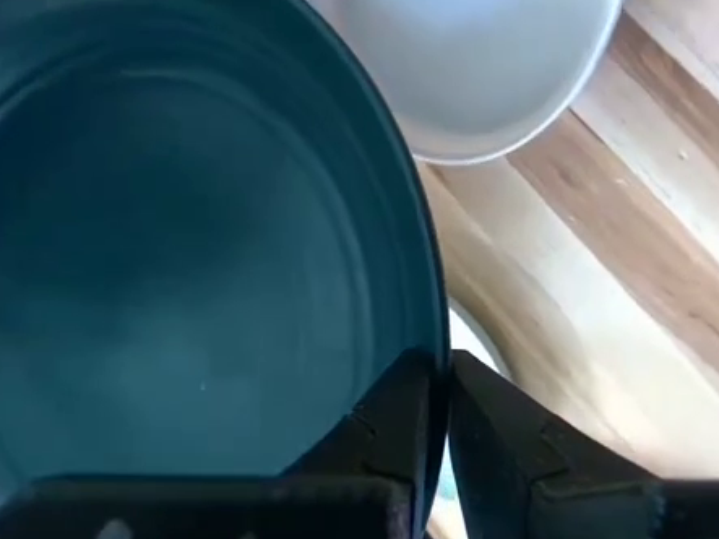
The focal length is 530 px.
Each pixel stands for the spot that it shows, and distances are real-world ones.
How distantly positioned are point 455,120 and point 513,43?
5.3 centimetres

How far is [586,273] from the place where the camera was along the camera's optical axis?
27.2cm

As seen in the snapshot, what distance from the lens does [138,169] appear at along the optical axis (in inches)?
5.86

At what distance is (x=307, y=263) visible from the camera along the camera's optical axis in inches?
5.18

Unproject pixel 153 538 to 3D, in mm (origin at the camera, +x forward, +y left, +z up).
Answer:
(36, 14, -18)

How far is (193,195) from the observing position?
5.64 inches

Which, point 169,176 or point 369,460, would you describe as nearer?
point 369,460

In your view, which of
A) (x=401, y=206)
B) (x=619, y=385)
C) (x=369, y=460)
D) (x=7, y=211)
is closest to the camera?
(x=369, y=460)

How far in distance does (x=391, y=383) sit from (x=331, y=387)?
0.162ft

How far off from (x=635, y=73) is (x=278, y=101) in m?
0.17

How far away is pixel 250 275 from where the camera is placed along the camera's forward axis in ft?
0.46

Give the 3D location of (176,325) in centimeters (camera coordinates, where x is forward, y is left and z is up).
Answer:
(15.2, 5.2, -1.6)

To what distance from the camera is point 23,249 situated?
0.548 ft

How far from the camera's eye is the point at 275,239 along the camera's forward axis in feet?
0.44

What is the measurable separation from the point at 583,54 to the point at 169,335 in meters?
0.21

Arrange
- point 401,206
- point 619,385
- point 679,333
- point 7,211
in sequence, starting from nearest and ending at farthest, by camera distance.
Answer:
point 401,206 → point 7,211 → point 679,333 → point 619,385

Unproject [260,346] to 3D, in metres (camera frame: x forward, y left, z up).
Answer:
(0.142, 0.026, -0.021)

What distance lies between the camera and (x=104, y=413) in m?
0.16

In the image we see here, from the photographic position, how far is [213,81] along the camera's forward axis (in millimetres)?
133

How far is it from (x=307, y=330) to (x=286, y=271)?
0.02m

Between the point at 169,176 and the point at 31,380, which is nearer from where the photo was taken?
the point at 169,176

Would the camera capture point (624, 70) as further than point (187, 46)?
Yes
